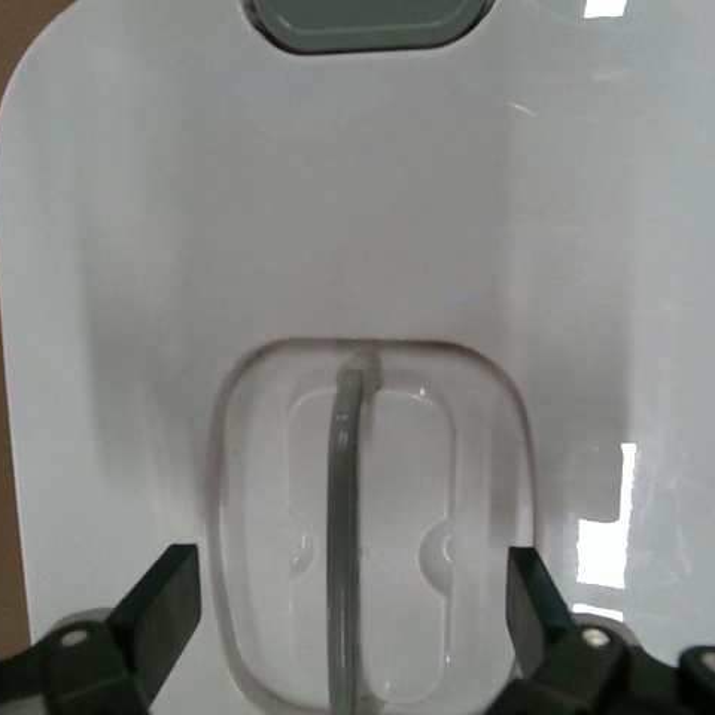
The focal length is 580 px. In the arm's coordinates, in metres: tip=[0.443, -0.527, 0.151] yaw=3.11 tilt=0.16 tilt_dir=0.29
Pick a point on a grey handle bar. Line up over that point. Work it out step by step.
Grey handle bar: at (343, 508)
Spot straight below the gripper: (358, 569)
Error right in the image ≈ -0.004 m
Error up in the image ≈ 0.019 m
Image right, in the arm's axes = (cos(yaw), sin(yaw)) = (cos(3.11), sin(3.11)) = (-1.000, 0.032)
Image up, in the arm's axes = (-sin(yaw), cos(yaw)) = (-0.032, -1.000)
Move = error right × image right + error up × image up = -0.004 × (-1.000, 0.032) + 0.019 × (-0.032, -1.000) = (0.003, -0.019) m
New position = tip + move = (0.443, -0.527) + (0.003, -0.019) = (0.446, -0.546) m
Length of the move = √(0.003² + (-0.019)²) = 0.019 m
Already lined up (within 0.02 m)? 0.019 < 0.02, so yes
